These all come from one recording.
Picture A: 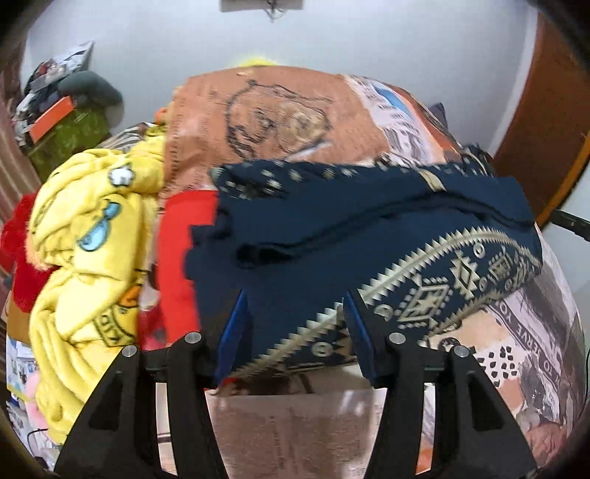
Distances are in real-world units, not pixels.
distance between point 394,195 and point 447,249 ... 0.061 m
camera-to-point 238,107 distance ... 0.346 m
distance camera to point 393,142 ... 0.344 m
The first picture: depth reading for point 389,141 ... 0.343 m
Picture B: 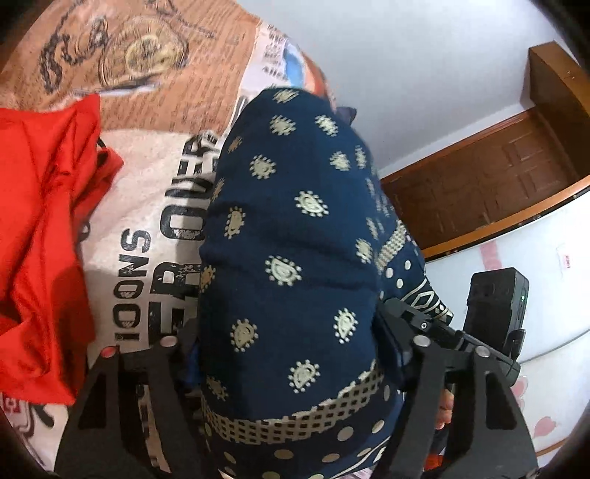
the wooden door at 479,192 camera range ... 1.358 m
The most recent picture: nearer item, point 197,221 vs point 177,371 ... point 177,371
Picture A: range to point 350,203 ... 0.172 m
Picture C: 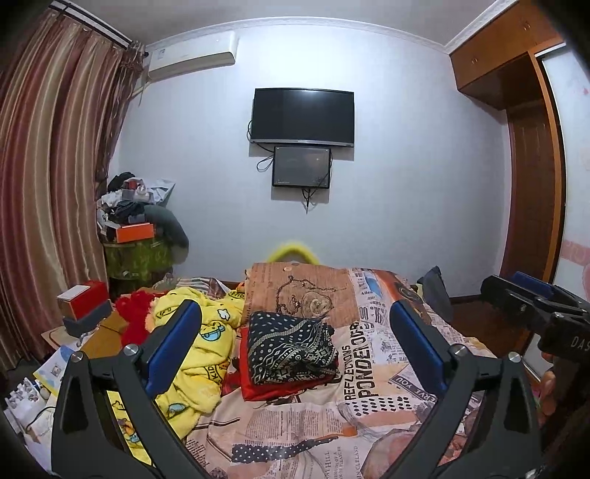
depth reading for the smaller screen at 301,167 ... 1.465 m
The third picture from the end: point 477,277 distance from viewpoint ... 0.137 m
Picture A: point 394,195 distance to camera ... 0.167 m
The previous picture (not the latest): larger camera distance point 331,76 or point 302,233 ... point 331,76
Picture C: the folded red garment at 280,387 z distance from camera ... 0.416 m
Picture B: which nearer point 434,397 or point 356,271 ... point 434,397
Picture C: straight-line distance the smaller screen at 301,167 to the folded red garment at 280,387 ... 1.323 m
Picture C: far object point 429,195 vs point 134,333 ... point 429,195
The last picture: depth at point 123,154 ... 1.543 m
